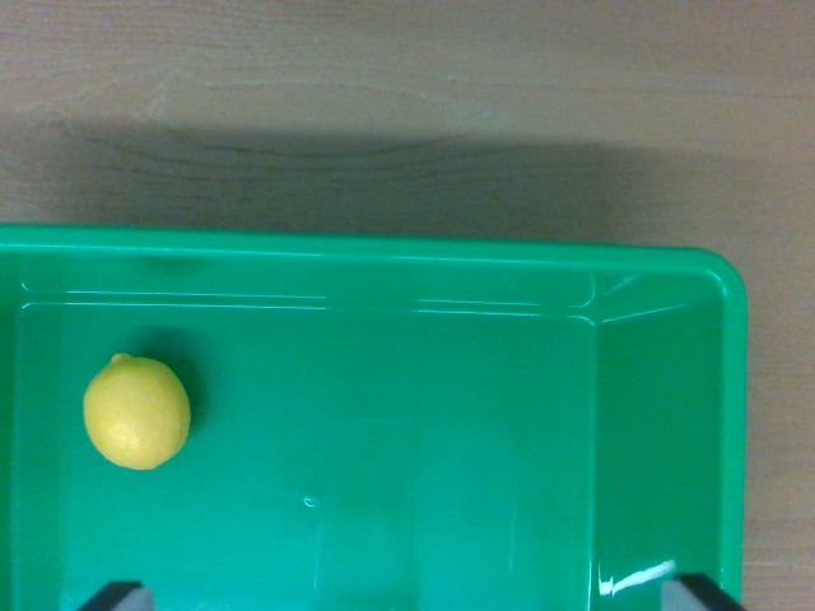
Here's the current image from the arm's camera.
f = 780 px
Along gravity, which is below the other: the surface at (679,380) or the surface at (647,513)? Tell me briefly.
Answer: The one that's lower is the surface at (647,513).
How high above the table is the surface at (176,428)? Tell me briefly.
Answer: Measured up from the table, the surface at (176,428) is at 45 millimetres.
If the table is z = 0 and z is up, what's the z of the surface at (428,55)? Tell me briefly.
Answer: Measured up from the table, the surface at (428,55) is at 0 millimetres.
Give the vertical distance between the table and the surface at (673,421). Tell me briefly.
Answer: The surface at (673,421) is 92 millimetres above the table.
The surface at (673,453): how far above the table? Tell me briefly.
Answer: Measured up from the table, the surface at (673,453) is at 93 millimetres.
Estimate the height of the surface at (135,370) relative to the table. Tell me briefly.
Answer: The surface at (135,370) is 46 millimetres above the table.
